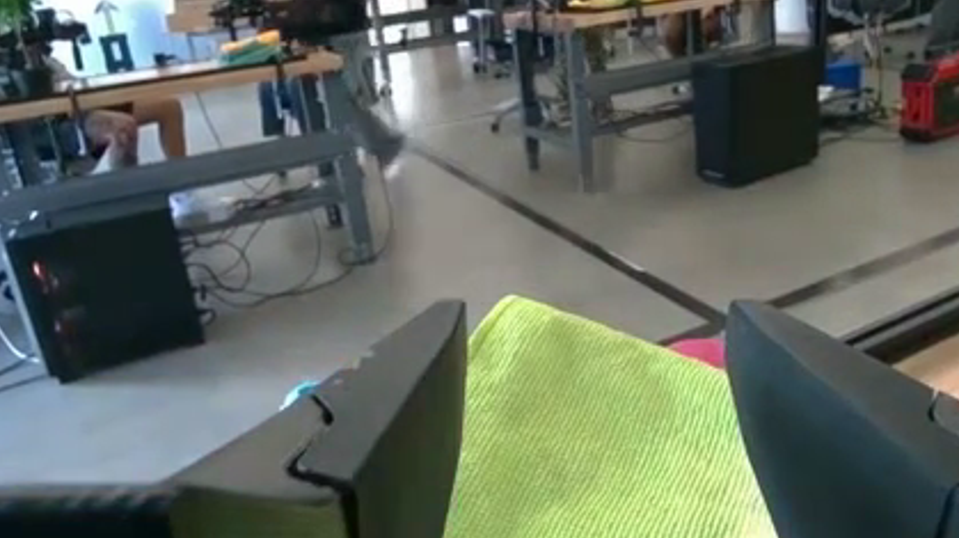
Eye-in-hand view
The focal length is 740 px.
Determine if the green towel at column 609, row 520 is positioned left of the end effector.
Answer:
No.
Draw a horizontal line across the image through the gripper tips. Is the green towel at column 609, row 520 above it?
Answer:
No.
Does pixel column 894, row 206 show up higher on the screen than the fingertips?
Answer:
Yes.
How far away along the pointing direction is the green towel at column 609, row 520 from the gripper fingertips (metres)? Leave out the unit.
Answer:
0.08
